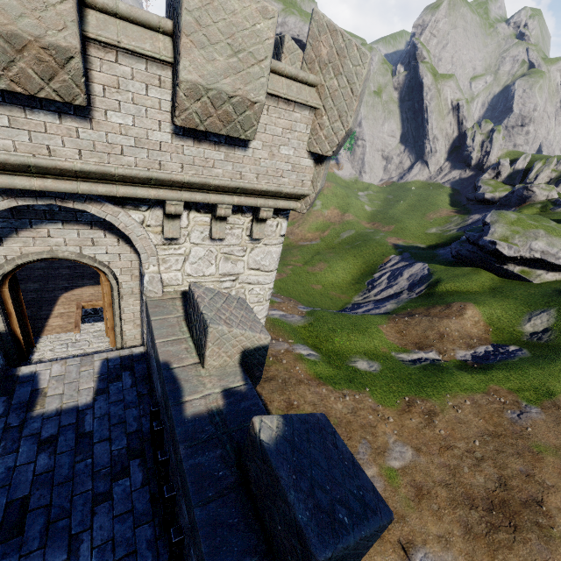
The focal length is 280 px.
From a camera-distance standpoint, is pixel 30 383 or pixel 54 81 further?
pixel 30 383

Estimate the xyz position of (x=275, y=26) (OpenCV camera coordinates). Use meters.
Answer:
(-0.07, -3.77, 4.17)

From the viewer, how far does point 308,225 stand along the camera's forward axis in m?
64.4

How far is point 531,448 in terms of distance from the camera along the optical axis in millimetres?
17125

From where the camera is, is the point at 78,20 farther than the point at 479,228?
No

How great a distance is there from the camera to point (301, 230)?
63.7 m

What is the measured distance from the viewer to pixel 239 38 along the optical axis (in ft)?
13.2

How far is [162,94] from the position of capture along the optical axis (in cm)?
435

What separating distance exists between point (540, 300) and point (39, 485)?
39.5m

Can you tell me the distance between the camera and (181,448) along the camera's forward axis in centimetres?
365

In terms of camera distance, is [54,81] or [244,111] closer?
[54,81]

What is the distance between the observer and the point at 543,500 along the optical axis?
14.6 metres

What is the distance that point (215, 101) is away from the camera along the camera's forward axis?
4.34 meters

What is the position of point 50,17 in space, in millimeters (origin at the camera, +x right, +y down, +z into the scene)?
(-2562, -2933, 3123)

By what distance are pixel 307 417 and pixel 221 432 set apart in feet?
4.12

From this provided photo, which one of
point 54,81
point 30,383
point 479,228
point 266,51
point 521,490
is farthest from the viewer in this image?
point 479,228

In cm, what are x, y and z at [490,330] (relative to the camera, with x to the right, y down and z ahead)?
(2146, 506, 2867)

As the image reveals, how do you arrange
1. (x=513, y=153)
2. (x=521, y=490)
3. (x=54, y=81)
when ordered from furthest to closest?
(x=513, y=153) → (x=521, y=490) → (x=54, y=81)

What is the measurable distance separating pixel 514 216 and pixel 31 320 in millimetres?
47197

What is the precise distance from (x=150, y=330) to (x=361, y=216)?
68771mm

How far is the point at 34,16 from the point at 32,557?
6594mm

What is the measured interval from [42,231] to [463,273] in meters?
42.8

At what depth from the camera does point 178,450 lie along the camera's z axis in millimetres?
3750
